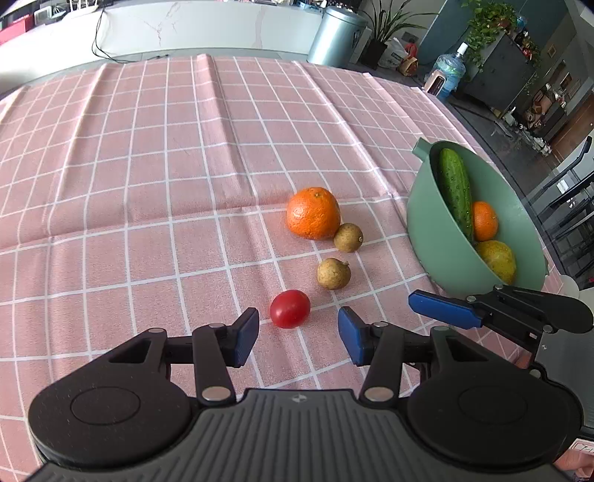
(1) is the large orange at column 312, row 211 thinner than 1 in across
Answer in JSON.
Solution: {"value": false}
(2) How far from the camera would you say the grey bin is in inches? A rough figure will do. Answer in JSON.
Solution: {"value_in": 45}
(3) In the actual world, the large orange at column 312, row 211 is how far from the green bowl at column 450, row 260 in inches? A rough figure will do. Answer in JSON.
Solution: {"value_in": 5}
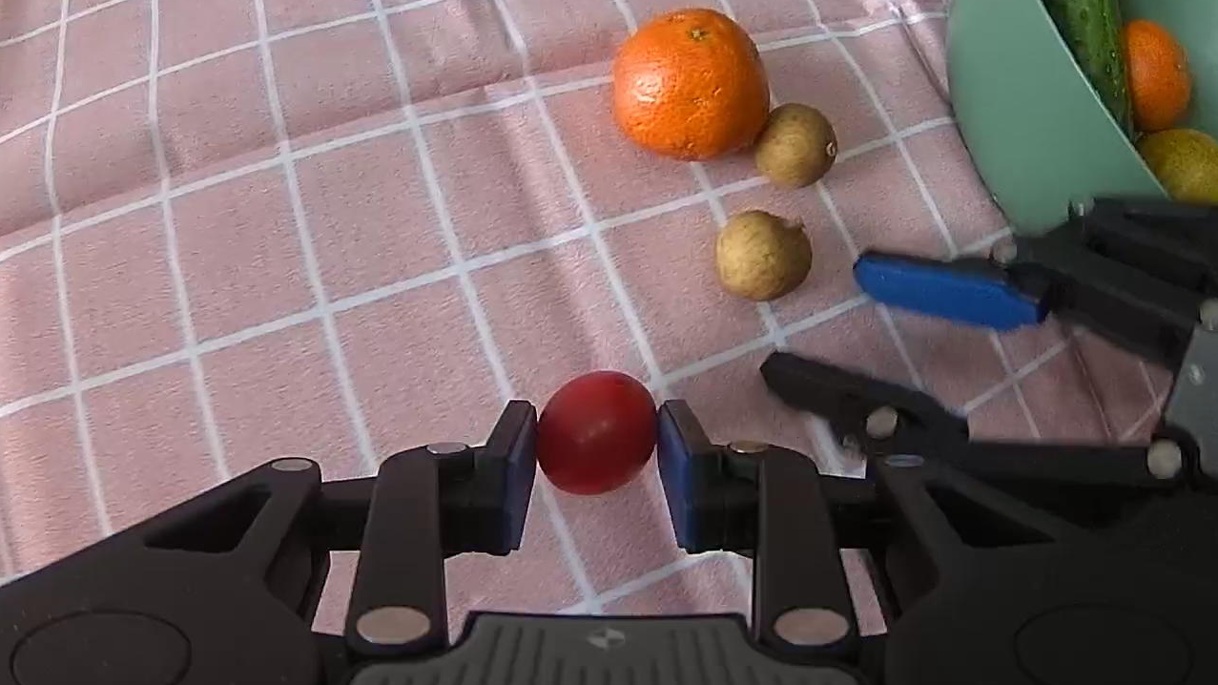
(4) is the small brown fruit at column 762, row 252 thinner than 0.54 in across
Answer in JSON.
Solution: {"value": false}
(5) How far from the camera would you say the small red fruit at column 598, row 420 is in inches? A rough figure will do. Answer in JSON.
Solution: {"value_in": 6}
(6) In the actual world, the small brown fruit at column 762, row 252 is how far from the green colander at column 1042, row 139 in inches? A rough figure will do. Answer in JSON.
Solution: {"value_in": 4}
